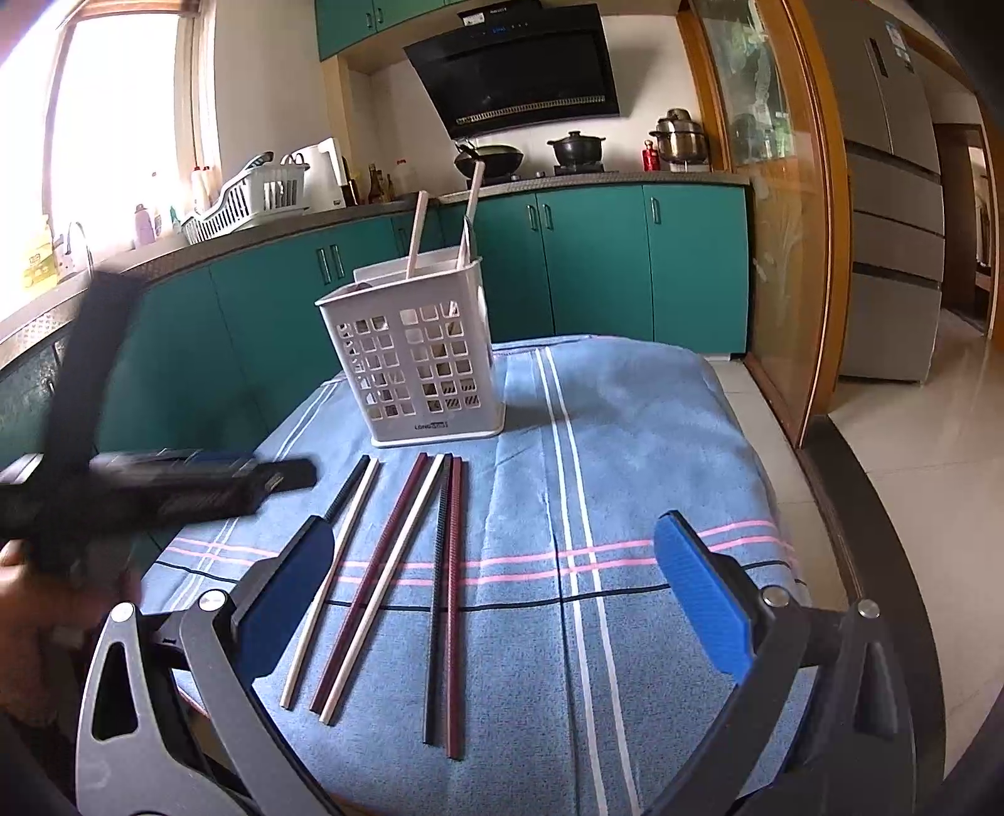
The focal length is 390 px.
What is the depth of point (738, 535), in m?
0.206
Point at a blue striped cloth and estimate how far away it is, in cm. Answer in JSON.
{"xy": [590, 684], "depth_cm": 14.9}
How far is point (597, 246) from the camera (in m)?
1.380
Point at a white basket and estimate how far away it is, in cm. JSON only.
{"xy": [413, 344], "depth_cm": 31.9}
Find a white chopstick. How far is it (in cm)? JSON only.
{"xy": [409, 525], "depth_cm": 26.9}
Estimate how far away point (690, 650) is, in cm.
15.1
